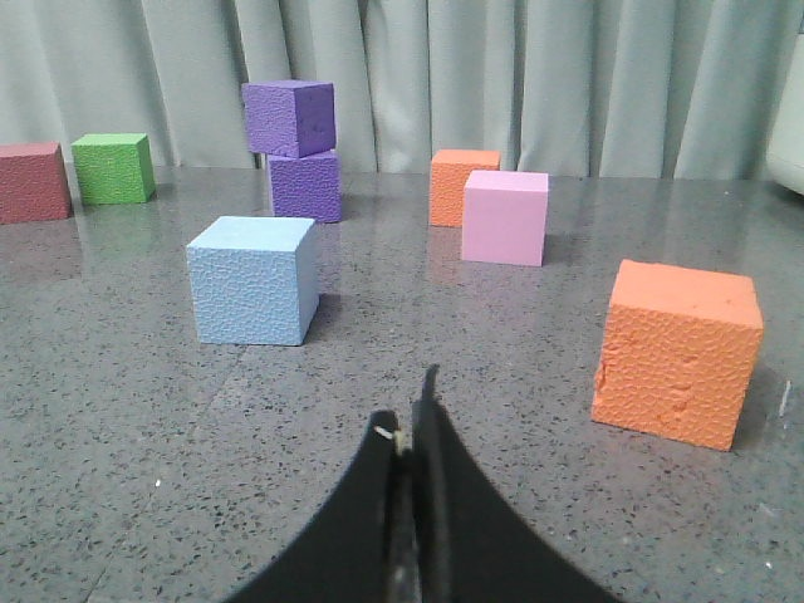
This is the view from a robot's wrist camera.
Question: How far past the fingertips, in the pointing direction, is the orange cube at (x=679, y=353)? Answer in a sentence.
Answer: The fingertips would come level with the orange cube at (x=679, y=353) after a forward move of 12.4cm.

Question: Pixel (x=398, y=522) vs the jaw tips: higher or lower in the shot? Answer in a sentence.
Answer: Pixel (x=398, y=522) is lower in the shot.

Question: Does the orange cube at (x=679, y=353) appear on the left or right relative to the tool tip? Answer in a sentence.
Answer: From the hand's current position, the orange cube at (x=679, y=353) is to the right.

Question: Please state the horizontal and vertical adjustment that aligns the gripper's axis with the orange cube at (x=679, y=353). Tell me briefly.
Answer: Shift 11.1cm right and 4.1cm down.

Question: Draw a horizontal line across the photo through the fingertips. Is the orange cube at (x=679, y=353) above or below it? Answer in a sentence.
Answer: In the photo, the orange cube at (x=679, y=353) is above the fingertips.

